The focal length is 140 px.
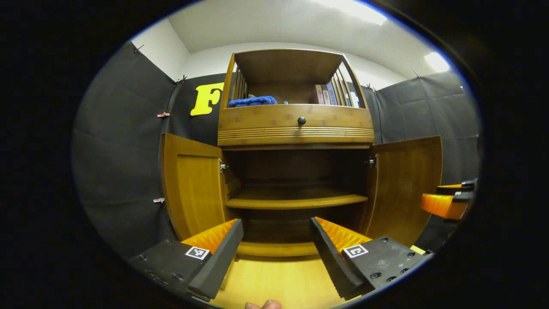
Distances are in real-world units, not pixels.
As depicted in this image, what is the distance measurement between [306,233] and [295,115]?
707 millimetres

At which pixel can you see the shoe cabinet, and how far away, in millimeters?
(296, 128), 435 millimeters

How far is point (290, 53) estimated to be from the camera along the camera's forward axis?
0.523m

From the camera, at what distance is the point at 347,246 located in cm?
7.3

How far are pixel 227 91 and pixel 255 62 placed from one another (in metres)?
0.332

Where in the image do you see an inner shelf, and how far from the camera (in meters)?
[296, 200], 0.506 meters

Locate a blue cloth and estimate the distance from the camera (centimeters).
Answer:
[252,101], 50.0 centimeters

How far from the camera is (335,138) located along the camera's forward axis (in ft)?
1.385

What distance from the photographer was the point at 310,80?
79.4cm

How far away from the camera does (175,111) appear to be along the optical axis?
2.794 feet

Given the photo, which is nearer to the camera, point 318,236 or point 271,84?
point 318,236

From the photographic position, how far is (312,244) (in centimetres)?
53.9

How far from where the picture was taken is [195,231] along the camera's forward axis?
8.75 inches

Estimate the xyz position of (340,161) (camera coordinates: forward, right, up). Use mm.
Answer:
(744, 394, -31)

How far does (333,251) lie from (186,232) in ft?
0.859

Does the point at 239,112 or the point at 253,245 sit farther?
the point at 253,245

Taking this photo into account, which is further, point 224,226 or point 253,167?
point 253,167

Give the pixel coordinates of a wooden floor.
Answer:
[275,283]

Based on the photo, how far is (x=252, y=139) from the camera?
17.31 inches

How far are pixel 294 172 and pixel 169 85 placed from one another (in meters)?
1.326

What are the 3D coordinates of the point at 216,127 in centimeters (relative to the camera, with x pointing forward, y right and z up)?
(88.6, -40.6, 23.0)
